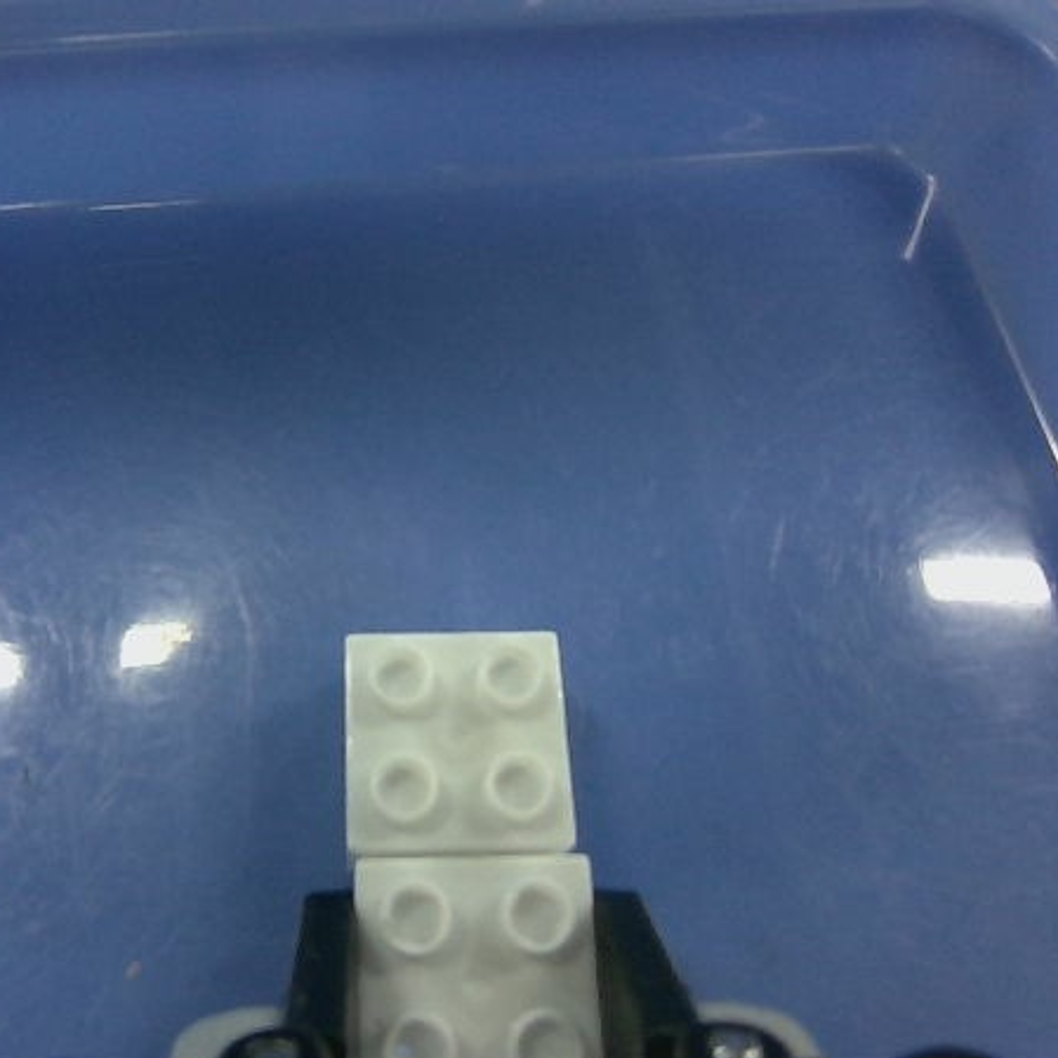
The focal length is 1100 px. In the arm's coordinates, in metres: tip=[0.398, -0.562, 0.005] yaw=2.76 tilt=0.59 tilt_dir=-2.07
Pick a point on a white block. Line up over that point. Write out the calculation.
White block: at (458, 748)
Spot straight below the gripper: (471, 960)
Offset right in the image ≈ -0.003 m
Offset up in the image ≈ 0.026 m
Image right, in the arm's axes = (cos(yaw), sin(yaw)) = (cos(2.76), sin(2.76)) = (-0.928, 0.372)
Image up, in the arm's axes = (-sin(yaw), cos(yaw)) = (-0.372, -0.928)
Move = offset right * image right + offset up * image up = -0.003 * (-0.928, 0.372) + 0.026 * (-0.372, -0.928) = (-0.007, -0.025) m
New position = tip + move = (0.398, -0.562) + (-0.007, -0.025) = (0.391, -0.587) m
Length of the move = sqrt((-0.007)^2 + (-0.025)^2) = 0.026 m
Lined up before moving (within 0.02 m)? 0.026 >= 0.02, so no
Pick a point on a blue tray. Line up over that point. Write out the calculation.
Blue tray: at (107, 354)
Spot straight below the gripper: (471, 960)
Offset right in the image ≈ -0.063 m
Offset up in the image ≈ 0.107 m
Image right, in the arm's axes = (cos(yaw), sin(yaw)) = (cos(2.76), sin(2.76)) = (-0.928, 0.372)
Image up, in the arm's axes = (-sin(yaw), cos(yaw)) = (-0.372, -0.928)
Move = offset right * image right + offset up * image up = -0.063 * (-0.928, 0.372) + 0.107 * (-0.372, -0.928) = (0.019, -0.123) m
New position = tip + move = (0.398, -0.562) + (0.019, -0.123) = (0.417, -0.685) m
Length of the move = sqrt(0.019^2 + (-0.123)^2) = 0.124 m
Lined up before moving (within 0.02 m)? 0.124 >= 0.02, so no
